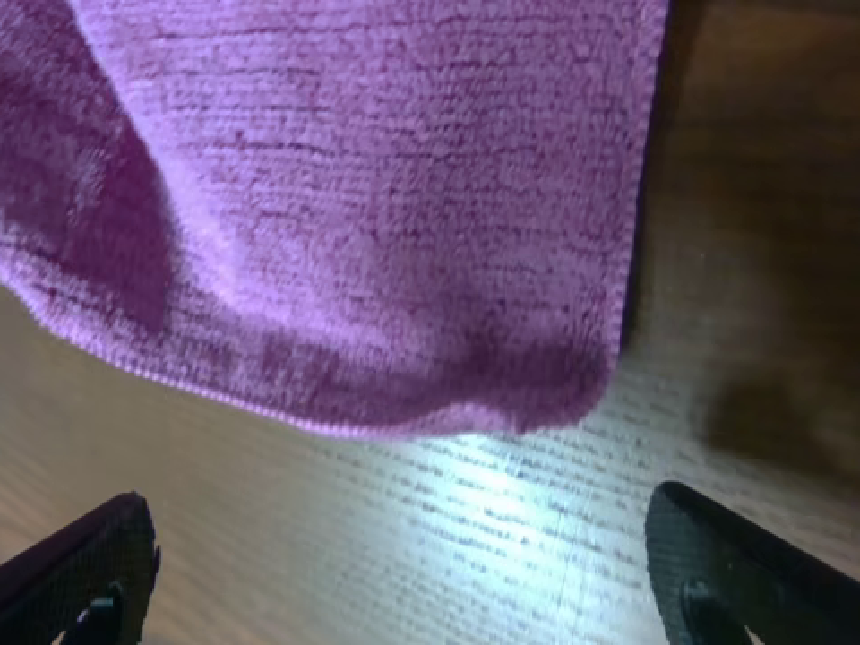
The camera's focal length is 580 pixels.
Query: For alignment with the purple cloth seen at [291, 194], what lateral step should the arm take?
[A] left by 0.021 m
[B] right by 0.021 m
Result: [A]
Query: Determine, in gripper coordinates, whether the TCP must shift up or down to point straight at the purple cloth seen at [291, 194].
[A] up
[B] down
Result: [A]
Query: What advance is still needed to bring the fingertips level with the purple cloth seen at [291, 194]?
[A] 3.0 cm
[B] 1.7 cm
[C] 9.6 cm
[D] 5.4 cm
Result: [D]
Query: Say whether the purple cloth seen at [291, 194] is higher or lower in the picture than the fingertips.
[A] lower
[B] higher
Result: [B]
